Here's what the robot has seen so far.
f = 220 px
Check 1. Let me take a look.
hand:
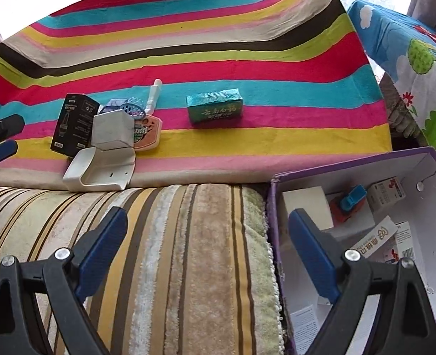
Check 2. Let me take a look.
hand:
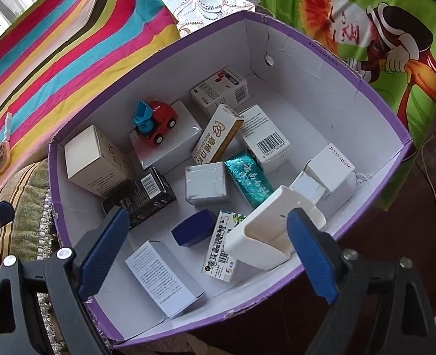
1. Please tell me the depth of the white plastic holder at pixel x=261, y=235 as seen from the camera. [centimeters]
approx. 18.7 centimetres
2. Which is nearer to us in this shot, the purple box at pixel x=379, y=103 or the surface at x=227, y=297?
the purple box at pixel x=379, y=103
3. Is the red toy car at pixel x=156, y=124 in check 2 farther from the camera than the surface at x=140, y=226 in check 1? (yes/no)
yes
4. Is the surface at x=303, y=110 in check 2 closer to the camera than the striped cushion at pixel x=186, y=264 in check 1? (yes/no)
no
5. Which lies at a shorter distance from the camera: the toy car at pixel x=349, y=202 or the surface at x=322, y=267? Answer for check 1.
the surface at x=322, y=267
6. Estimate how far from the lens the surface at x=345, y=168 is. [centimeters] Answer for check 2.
approx. 20.3 centimetres
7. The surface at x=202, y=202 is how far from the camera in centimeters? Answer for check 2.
approx. 24.2 centimetres
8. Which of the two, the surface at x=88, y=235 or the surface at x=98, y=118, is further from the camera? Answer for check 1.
the surface at x=98, y=118
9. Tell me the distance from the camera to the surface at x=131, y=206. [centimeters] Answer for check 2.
approx. 23.9 centimetres
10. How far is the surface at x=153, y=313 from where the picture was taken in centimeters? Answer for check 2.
approx. 20.2 centimetres
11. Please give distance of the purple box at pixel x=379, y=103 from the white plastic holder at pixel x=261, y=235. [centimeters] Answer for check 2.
approx. 15.6 centimetres
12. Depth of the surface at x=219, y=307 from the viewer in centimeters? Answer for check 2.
approx. 15.0 centimetres
